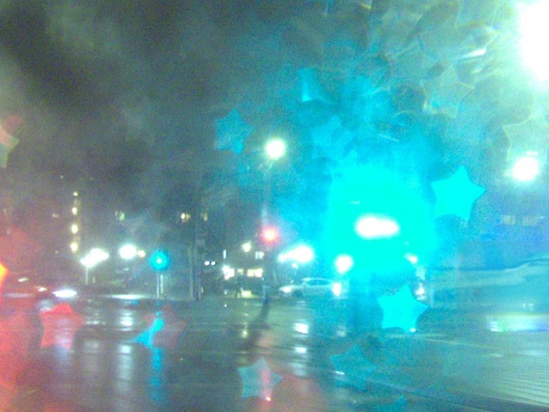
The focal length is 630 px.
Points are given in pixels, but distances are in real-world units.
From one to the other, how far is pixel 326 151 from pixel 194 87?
60572mm

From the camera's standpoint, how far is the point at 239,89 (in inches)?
87.0

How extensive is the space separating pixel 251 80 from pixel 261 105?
9cm

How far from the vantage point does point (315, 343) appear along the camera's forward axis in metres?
15.5

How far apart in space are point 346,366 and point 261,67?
33.6 ft

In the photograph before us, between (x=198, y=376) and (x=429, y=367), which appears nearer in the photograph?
(x=429, y=367)

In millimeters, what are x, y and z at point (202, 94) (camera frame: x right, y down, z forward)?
(-257, -379, 2225)

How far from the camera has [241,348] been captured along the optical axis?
13.9 metres

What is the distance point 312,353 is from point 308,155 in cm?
6341

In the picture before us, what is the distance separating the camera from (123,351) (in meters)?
12.0

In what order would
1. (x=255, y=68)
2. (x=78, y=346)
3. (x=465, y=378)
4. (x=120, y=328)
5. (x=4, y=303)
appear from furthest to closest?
(x=4, y=303) → (x=120, y=328) → (x=78, y=346) → (x=465, y=378) → (x=255, y=68)

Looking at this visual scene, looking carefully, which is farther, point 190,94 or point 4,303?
point 4,303

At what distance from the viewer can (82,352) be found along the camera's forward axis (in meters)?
11.8

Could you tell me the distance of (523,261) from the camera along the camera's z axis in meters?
19.5

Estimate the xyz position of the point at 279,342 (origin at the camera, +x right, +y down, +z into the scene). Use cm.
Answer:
(10, 325, 1531)

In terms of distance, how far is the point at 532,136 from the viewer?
81323mm

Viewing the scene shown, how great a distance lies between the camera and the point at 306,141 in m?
71.6

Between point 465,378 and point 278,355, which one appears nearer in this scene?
point 465,378

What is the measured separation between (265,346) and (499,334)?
8497mm

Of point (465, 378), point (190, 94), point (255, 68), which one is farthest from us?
point (465, 378)

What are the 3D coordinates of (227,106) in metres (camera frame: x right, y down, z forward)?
(-0.16, -0.32, 2.12)

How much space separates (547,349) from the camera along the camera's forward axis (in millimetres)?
13888

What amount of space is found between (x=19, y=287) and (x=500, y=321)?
1582 cm
